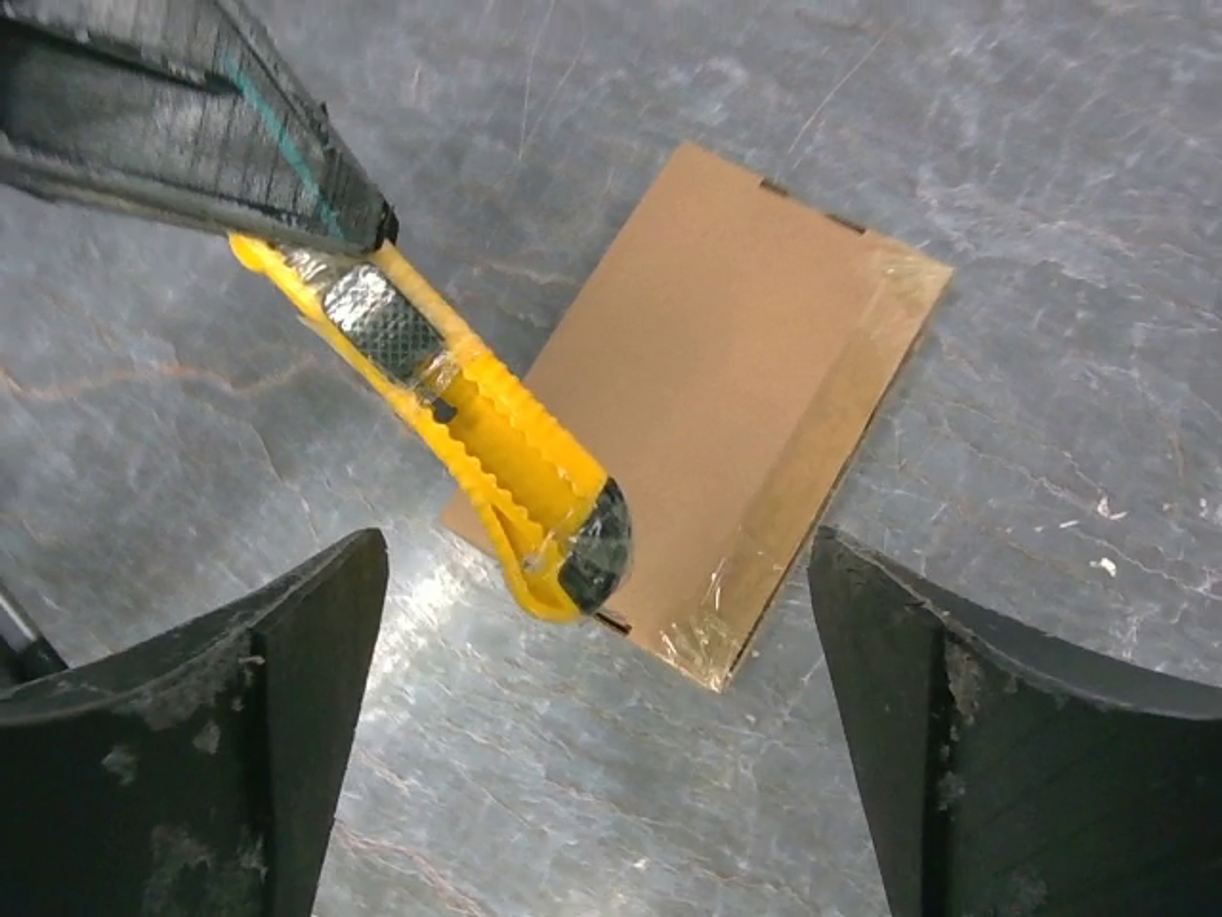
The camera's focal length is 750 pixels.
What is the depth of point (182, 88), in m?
0.134
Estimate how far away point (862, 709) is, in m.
0.122
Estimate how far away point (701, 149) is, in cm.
33.4
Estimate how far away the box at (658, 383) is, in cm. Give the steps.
Real span ≈ 13.1 cm
Edges: (558, 328), (835, 481)
Span in the image = sqrt((835 - 558)^2 + (481 - 328)^2) = 316 px
Depth = focal length * real span / span in the image = 750 * 13.1 / 316 = 31.1 cm
